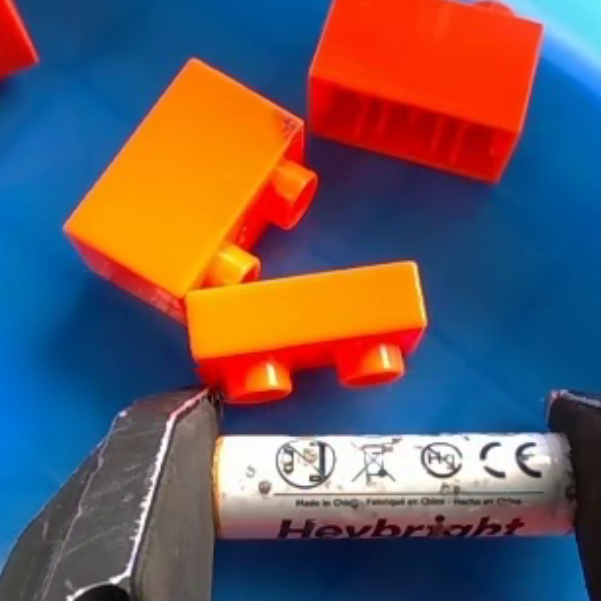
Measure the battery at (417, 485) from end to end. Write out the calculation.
Actual span ≈ 4.7 cm
Edges: (214, 487), (572, 484)
Span in pixels = √((572 - 214)² + (487 - 484)²) = 358 px
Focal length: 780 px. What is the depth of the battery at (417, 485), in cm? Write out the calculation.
Distance = focal length · actual span / span in pixels = 780 · 4.7 / 358 = 10.2 cm
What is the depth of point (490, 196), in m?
0.12
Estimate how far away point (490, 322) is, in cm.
11.4
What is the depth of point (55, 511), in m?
0.07
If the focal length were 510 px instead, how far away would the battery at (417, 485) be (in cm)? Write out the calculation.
Distance = focal length · actual span / span in pixels = 510 · 4.7 / 358 = 6.7 cm
